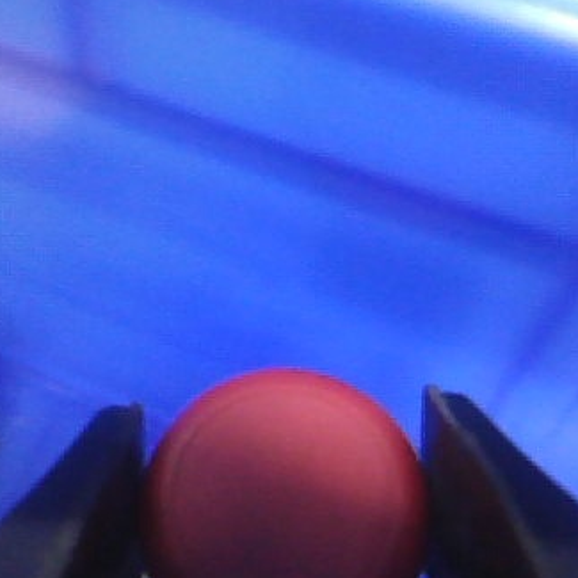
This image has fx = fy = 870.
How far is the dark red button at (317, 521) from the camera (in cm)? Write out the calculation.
Physical size ~ 3.2 cm
Endpoints: (141, 521), (424, 521)
Size in pixels = 424 - 141 = 283 px
Distance = focal length * physical size / size in pixels = 870 * 3.2 / 283 = 9.8 cm
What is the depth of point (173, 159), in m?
0.125
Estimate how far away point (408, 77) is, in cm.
9.6
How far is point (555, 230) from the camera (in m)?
0.106
